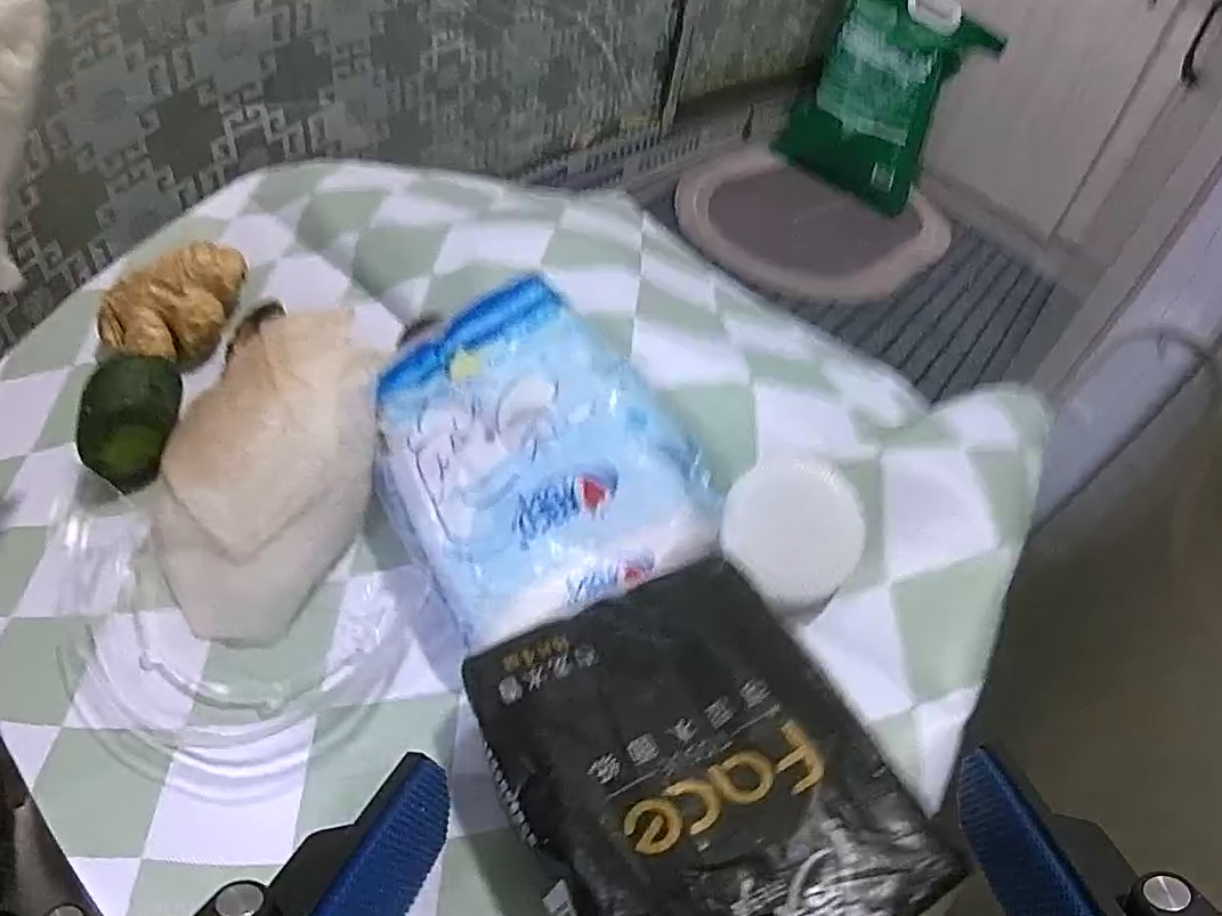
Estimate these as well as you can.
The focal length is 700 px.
closer one? the white lid at (795,519) / the black packet at (715,816)
Options: the white lid | the black packet
-> the black packet
how far apart the green vegetable stub at (128,434) and the black packet at (715,816)
Options: 30.2 cm | 15.4 cm
-> 15.4 cm
How far does the white lid at (795,519) sit from the light blue pack at (533,473)?
Options: 3.2 cm | 5.3 cm
-> 5.3 cm
